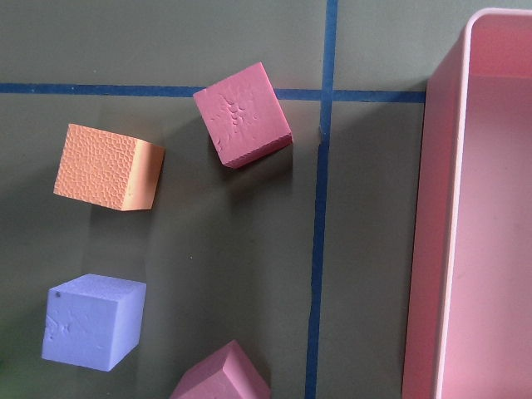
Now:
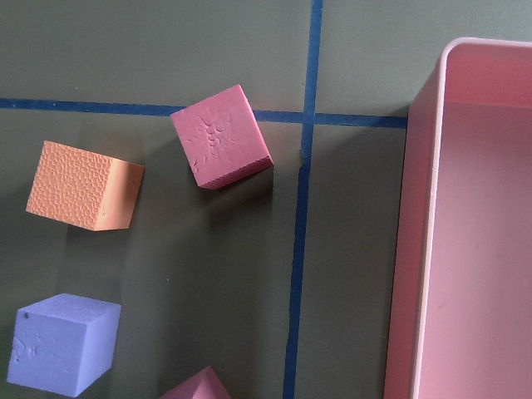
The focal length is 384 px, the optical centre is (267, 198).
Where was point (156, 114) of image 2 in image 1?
[175, 95]
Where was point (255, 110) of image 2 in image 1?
[275, 89]
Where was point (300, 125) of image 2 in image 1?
[318, 102]
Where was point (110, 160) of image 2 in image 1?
[135, 141]
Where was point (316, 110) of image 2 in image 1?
[334, 87]
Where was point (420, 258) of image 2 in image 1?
[445, 229]
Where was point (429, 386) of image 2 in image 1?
[449, 355]
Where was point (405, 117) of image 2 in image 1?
[423, 92]
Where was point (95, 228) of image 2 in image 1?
[122, 208]
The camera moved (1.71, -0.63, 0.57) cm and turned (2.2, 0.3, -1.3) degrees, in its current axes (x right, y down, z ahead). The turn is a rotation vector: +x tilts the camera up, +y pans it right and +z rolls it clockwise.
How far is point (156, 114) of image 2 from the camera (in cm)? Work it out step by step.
Match in image 1: (175, 95)
Lens distortion: small
Corrected for the turn = (175, 95) rotated by (-2.2, -0.3, 1.3) degrees = (176, 108)
Parallax in x = 176 - 156 = 20 px
Pixels from centre = 176 - 267 = -91 px
Depth = (focal length * move right - pixels from centre * move ahead) / parallax = (384 * 1.71 - (-91) * 0.57) / 20 = (656.64 - (-51.87)) / 20 = 708.51 / 20 = 35.4 cm
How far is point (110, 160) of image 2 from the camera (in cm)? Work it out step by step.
Match in image 1: (135, 141)
Lens distortion: small
Corrected for the turn = (135, 141) rotated by (-2.2, -0.3, 1.3) degrees = (135, 153)
Parallax in x = 135 - 110 = 25 px
Pixels from centre = 135 - 267 = -132 px
Depth = (focal length * move right - pixels from centre * move ahead) / parallax = (384 * 1.71 - (-132) * 0.57) / 25 = (656.64 - (-75.24)) / 25 = 731.88 / 25 = 29.3 cm
